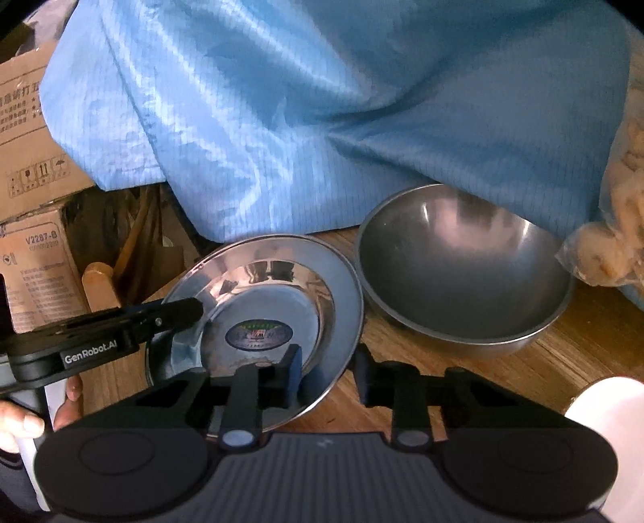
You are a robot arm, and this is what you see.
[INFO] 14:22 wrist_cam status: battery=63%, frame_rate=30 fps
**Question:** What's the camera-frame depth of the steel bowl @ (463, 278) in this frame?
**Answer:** Depth: 16.9 centimetres.

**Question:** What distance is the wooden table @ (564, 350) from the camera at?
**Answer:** 13.3 centimetres, roughly.

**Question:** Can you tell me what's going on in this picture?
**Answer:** A black gripper is held over a wooden surface with a metal plate and a metal bowl on it, with blue sheeting behind them, cardboard boxes on the left and a clear plastic bag of tan items on the right.

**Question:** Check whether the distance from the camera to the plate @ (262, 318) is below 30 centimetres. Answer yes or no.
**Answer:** yes

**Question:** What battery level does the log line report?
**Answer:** 63%

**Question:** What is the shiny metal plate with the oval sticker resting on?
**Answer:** a wooden surface

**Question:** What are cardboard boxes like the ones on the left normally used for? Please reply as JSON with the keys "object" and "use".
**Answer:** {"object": "cardboard box", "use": "packing, storing and shipping goods"}

